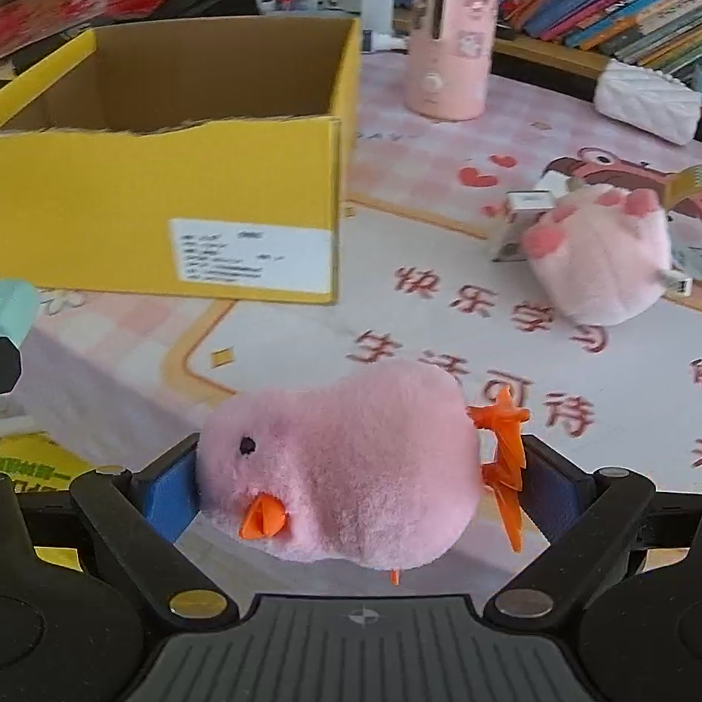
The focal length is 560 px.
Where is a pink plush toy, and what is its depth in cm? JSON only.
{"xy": [361, 469], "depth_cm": 10.9}
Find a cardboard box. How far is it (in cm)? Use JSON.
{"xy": [179, 154], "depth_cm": 25.7}
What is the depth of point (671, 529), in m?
0.08
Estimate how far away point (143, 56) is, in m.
0.42
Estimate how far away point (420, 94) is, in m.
0.52
